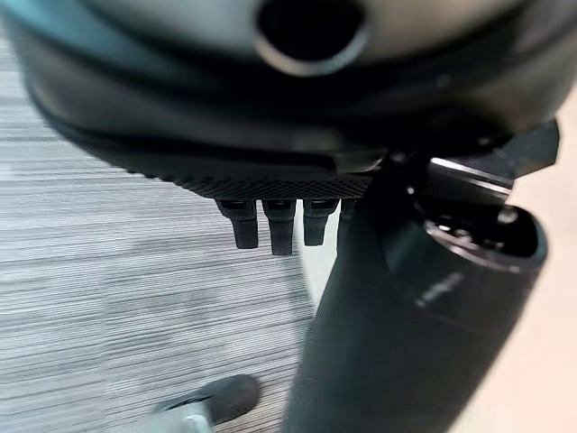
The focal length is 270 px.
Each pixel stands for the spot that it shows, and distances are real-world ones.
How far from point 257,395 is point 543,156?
623 millimetres

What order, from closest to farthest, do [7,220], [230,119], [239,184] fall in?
[230,119]
[239,184]
[7,220]

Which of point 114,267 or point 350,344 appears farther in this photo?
point 114,267

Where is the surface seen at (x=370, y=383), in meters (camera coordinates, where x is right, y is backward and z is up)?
(0.019, -0.074, -0.043)

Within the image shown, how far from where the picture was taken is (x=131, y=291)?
0.54 meters

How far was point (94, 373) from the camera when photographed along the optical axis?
0.50m

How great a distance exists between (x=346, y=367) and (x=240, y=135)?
6.7 centimetres

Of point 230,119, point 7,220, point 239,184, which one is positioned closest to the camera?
point 230,119

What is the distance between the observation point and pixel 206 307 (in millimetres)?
567

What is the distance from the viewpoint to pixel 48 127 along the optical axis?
1.882ft

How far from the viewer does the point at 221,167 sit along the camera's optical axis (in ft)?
0.22

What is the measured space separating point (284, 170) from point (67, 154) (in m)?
0.71

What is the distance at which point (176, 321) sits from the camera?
54.8 cm

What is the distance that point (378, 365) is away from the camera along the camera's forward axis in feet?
0.24

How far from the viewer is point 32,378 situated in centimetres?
47.2

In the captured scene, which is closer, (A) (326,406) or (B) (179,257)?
(A) (326,406)

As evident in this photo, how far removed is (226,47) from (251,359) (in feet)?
1.99

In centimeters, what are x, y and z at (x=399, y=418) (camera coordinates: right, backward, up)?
(2.7, -7.5, -5.2)

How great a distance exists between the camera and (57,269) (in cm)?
52.0

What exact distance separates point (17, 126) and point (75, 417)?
584mm

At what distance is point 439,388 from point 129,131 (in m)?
0.10

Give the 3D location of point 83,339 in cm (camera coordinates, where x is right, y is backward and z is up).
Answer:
(-40.6, -50.5, -20.9)

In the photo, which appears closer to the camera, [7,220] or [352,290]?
[352,290]
